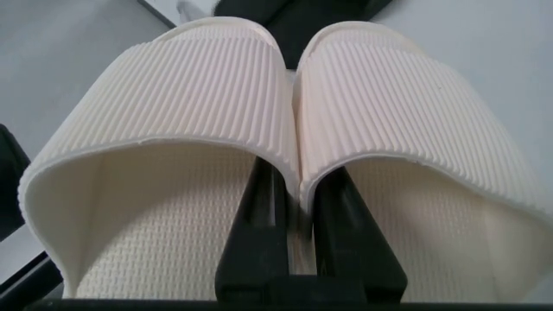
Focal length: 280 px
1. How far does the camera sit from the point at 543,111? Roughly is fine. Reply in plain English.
It's roughly 26 centimetres from the lens.
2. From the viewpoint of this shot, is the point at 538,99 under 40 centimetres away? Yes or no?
yes
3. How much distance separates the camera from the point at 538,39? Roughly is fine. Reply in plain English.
The camera is 29 centimetres from the point at 538,39.
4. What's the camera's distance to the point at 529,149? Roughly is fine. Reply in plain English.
About 24 centimetres.
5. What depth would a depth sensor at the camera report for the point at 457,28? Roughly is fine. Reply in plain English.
Maybe 30 centimetres.
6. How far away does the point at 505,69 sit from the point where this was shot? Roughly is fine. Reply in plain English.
28 centimetres or so.
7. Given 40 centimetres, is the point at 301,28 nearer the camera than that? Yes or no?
yes
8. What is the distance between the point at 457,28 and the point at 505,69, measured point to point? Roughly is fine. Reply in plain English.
Roughly 7 centimetres.
